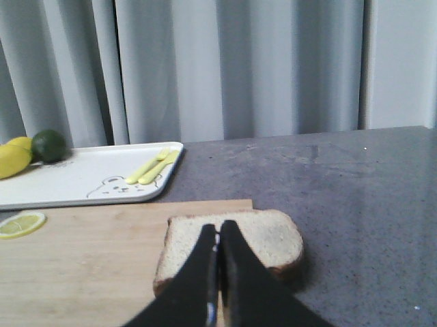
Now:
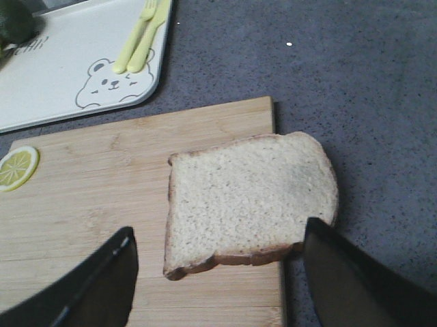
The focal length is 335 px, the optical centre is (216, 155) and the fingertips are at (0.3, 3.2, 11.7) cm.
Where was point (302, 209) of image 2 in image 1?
[275, 250]
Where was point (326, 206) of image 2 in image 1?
[294, 248]
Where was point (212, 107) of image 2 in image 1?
[205, 201]
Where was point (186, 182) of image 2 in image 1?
[182, 231]
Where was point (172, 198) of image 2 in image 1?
[168, 239]
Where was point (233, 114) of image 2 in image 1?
[221, 205]
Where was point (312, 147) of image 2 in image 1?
[283, 218]
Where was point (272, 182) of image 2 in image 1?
[252, 234]
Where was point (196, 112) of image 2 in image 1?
[192, 203]
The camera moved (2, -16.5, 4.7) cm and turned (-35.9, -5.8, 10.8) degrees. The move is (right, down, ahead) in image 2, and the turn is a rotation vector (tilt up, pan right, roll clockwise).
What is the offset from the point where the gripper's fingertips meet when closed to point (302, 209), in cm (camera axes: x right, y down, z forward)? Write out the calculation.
In image 1: (275, 250)
Lens distortion: small
Corrected for the turn = (275, 250) rotated by (35.9, 5.8, -10.8) degrees = (311, 16)
Disparity in y = 16 - 209 = -193 px
Pixels from centre = 16 - 155 = -139 px
Depth = (focal length * move down - pixels from centre * move ahead) / disparity = (335 * (-16.5) - (-139) * 4.7) / (-193) = (-5527.5 - (-653.3)) / (-193) = -4874.2 / (-193) = 25.3 cm
Right of the camera = (x - centre x) * depth / focal length = (302 - 216) * 25.3 / 335 = 6.5 cm
Down from the camera = (y - centre y) * depth / focal length = (209 - 155) * 25.3 / 335 = 4.1 cm
Offset = (right, down, depth) - fingertips = (6.5, 4.1, 25.3) - (0.3, 3.2, 11.7) = (6.2, 0.9, 13.6) cm
Between the fingers? no
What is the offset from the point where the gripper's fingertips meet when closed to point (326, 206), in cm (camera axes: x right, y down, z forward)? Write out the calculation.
In image 1: (294, 248)
Lens distortion: small
Corrected for the turn = (294, 248) rotated by (35.9, 5.8, -10.8) degrees = (332, 9)
Disparity in y = 9 - 206 = -197 px
Pixels from centre = 9 - 155 = -146 px
Depth = (focal length * move down - pixels from centre * move ahead) / disparity = (335 * (-16.5) - (-146) * 4.7) / (-197) = (-5527.5 - (-686.2)) / (-197) = -4841.3 / (-197) = 24.6 cm
Right of the camera = (x - centre x) * depth / focal length = (326 - 216) * 24.6 / 335 = 8.1 cm
Down from the camera = (y - centre y) * depth / focal length = (206 - 155) * 24.6 / 335 = 3.7 cm
Offset = (right, down, depth) - fingertips = (8.1, 3.7, 24.6) - (0.3, 3.2, 11.7) = (7.8, 0.5, 12.9) cm
Between the fingers? no
